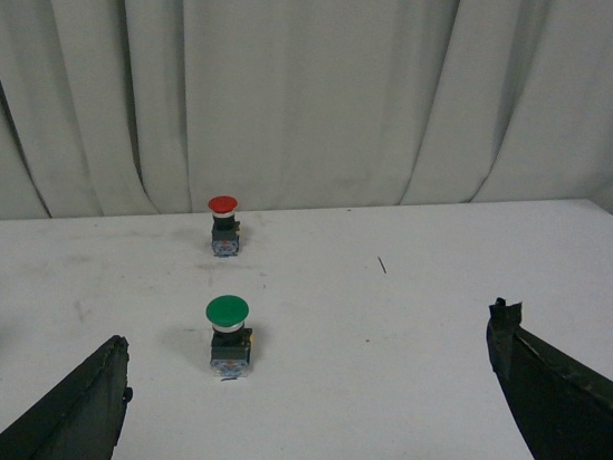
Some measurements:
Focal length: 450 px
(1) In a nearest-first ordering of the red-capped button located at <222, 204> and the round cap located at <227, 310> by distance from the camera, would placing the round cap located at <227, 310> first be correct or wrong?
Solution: correct
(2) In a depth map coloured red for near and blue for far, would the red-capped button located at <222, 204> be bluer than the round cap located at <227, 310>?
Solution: yes
